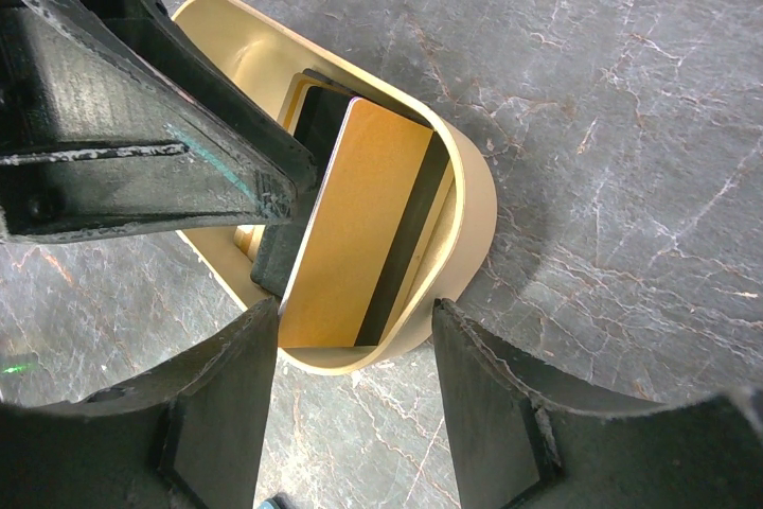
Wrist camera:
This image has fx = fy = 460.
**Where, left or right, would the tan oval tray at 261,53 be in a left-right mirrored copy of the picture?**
right

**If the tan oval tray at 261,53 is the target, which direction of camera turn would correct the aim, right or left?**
left

